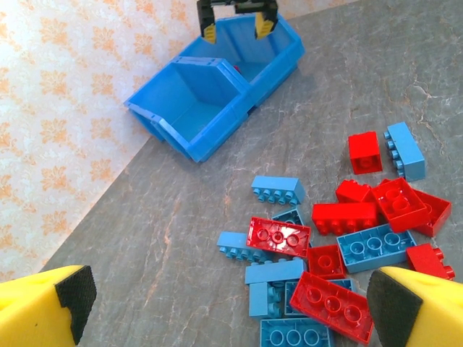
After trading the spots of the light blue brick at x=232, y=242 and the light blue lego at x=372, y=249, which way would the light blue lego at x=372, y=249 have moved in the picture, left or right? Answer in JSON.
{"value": "left"}

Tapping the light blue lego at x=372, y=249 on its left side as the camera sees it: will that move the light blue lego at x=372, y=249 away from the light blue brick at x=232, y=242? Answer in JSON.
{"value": "yes"}

